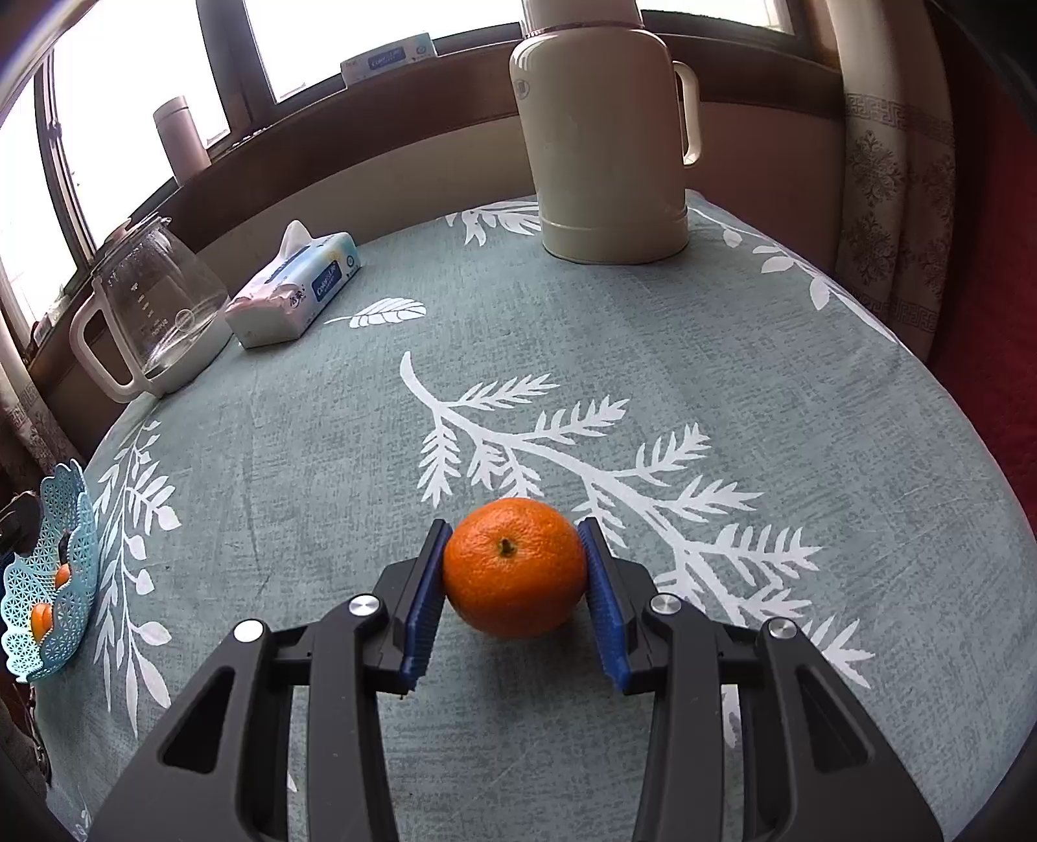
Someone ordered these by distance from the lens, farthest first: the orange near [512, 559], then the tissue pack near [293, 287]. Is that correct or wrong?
Wrong.
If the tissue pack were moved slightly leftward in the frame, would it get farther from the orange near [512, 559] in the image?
Yes.
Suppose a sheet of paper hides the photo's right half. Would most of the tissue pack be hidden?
No.
